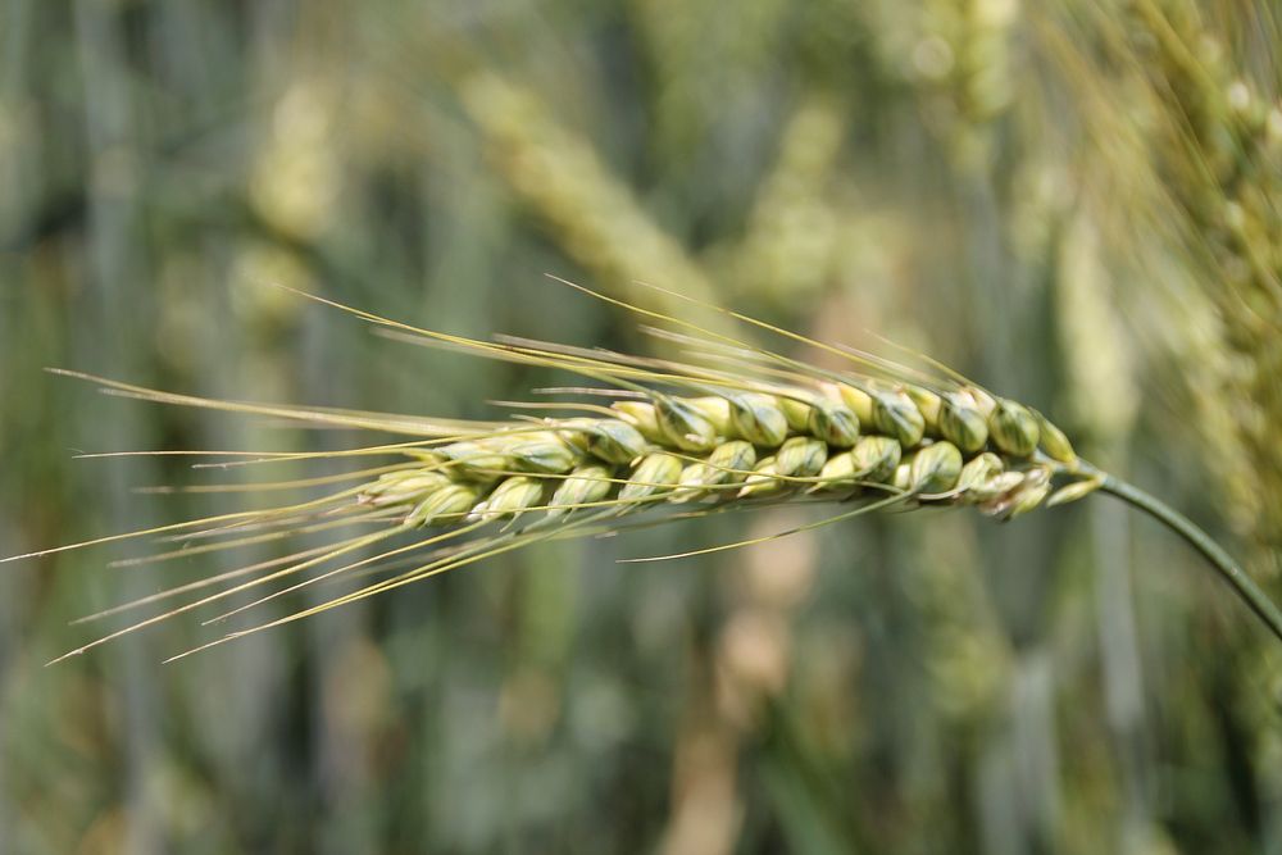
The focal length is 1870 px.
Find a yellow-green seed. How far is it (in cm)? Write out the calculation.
Position in the image: (403, 487)
Edges: (359, 499), (446, 477)
Apparent span = √((446 − 359)² + (499 − 477)²) = 90 px
True span ≈ 1.0 cm
Distance from the camera = focal length × true span ÷ apparent span = 1870 × 1.0 ÷ 90 = 20.8 cm
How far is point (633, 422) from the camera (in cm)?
22.5
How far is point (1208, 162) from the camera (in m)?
0.25
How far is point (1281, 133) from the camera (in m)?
0.25
